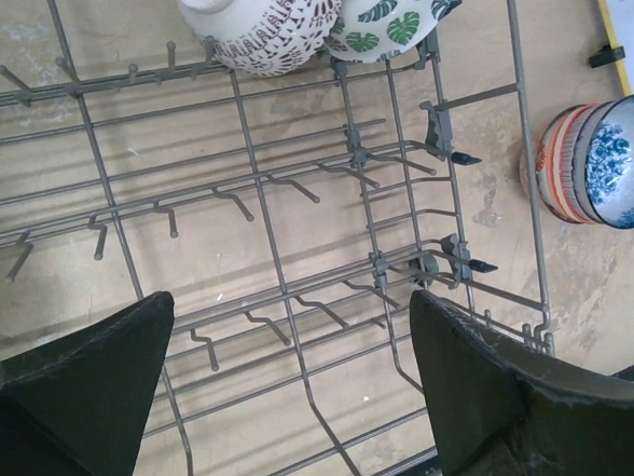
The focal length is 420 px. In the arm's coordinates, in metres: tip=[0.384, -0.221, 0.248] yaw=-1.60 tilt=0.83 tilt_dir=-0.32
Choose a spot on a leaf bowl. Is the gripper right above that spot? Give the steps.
Leaf bowl: at (395, 10)
Going straight down, the gripper lands at: (220, 246)
Gap right in the picture ≈ 0.089 m
Gap up in the picture ≈ 0.152 m
Picture right, in the arm's axes = (cos(yaw), sin(yaw)) = (cos(-1.60), sin(-1.60)) = (-0.029, -1.000)
Picture up, in the arm's axes = (-sin(yaw), cos(yaw)) = (1.000, -0.029)
Move = gap right × picture right + gap up × picture up = 0.089 × (-0.029, -1.000) + 0.152 × (1.000, -0.029) = (0.149, -0.093) m
Goal = tip + move = (0.384, -0.221) + (0.149, -0.093) = (0.533, -0.314) m
Length of the move = √(0.149² + (-0.093)²) = 0.176 m
Lined up (within 0.02 m)? 0.176 ≥ 0.02, so no
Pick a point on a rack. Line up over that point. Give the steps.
Rack: at (438, 134)
Going straight down, the gripper lands at: (220, 246)
Gap right in the picture ≈ 0.159 m
Gap up in the picture ≈ 0.092 m
Picture right, in the arm's axes = (cos(yaw), sin(yaw)) = (cos(-1.60), sin(-1.60)) = (-0.029, -1.000)
Picture up, in the arm's axes = (-sin(yaw), cos(yaw)) = (1.000, -0.029)
Move = gap right × picture right + gap up × picture up = 0.159 × (-0.029, -1.000) + 0.092 × (1.000, -0.029) = (0.087, -0.162) m
Goal = tip + move = (0.384, -0.221) + (0.087, -0.162) = (0.471, -0.383) m
Length of the move = √(0.087² + (-0.162)²) = 0.184 m
Lined up to begin with (within 0.02 m)? 0.184 ≥ 0.02, so no
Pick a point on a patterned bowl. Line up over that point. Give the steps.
Patterned bowl: at (276, 15)
Going straight down, the gripper lands at: (220, 246)
Gap right in the picture ≈ 0.015 m
Gap up in the picture ≈ 0.136 m
Picture right, in the arm's axes = (cos(yaw), sin(yaw)) = (cos(-1.60), sin(-1.60)) = (-0.029, -1.000)
Picture up, in the arm's axes = (-sin(yaw), cos(yaw)) = (1.000, -0.029)
Move = gap right × picture right + gap up × picture up = 0.015 × (-0.029, -1.000) + 0.136 × (1.000, -0.029) = (0.136, -0.019) m
Goal = tip + move = (0.384, -0.221) + (0.136, -0.019) = (0.520, -0.240) m
Length of the move = √(0.136² + (-0.019)²) = 0.137 m
Lined up to begin with (within 0.02 m)? 0.137 ≥ 0.02, so no
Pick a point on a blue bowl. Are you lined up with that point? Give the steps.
Blue bowl: at (617, 161)
Going straight down, the gripper lands at: (220, 246)
Gap right in the picture ≈ 0.333 m
Gap up in the picture ≈ 0.077 m
Picture right, in the arm's axes = (cos(yaw), sin(yaw)) = (cos(-1.60), sin(-1.60)) = (-0.029, -1.000)
Picture up, in the arm's axes = (-sin(yaw), cos(yaw)) = (1.000, -0.029)
Move = gap right × picture right + gap up × picture up = 0.333 × (-0.029, -1.000) + 0.077 × (1.000, -0.029) = (0.067, -0.335) m
Goal = tip + move = (0.384, -0.221) + (0.067, -0.335) = (0.451, -0.556) m
Length of the move = √(0.067² + (-0.335)²) = 0.342 m
Lined up (within 0.02 m)? 0.342 ≥ 0.02, so no
